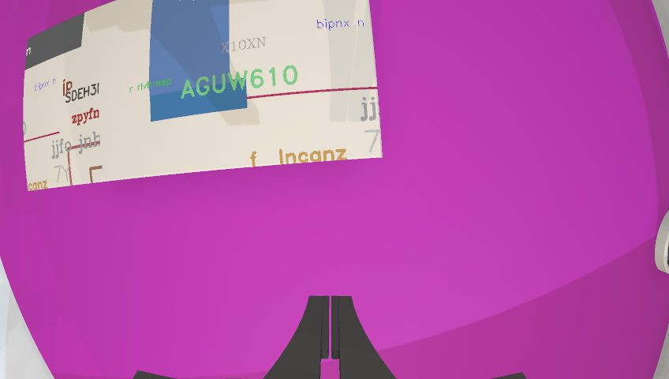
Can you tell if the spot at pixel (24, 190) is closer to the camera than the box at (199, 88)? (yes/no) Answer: no
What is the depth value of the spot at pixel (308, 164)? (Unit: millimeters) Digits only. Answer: 247
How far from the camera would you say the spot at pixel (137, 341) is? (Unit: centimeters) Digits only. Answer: 26.5
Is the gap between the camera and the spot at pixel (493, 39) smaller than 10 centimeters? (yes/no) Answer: no
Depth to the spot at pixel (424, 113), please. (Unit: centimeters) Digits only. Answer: 24.4
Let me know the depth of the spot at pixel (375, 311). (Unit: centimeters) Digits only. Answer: 26.4
